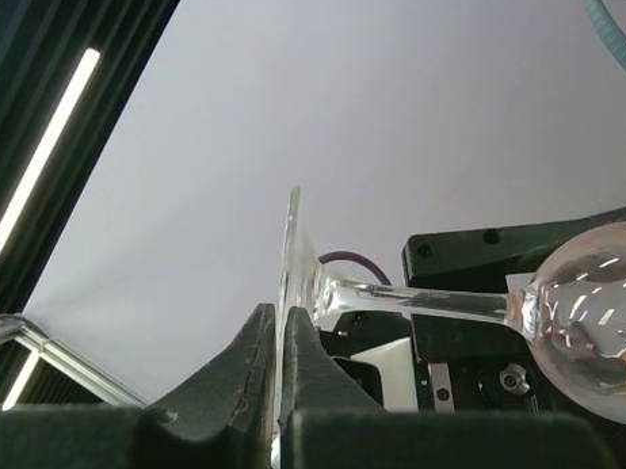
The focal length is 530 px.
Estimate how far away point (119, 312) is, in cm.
92.0
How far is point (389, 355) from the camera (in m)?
0.27
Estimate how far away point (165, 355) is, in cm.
91.7
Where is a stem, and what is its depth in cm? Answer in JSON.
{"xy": [493, 308], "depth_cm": 17.5}
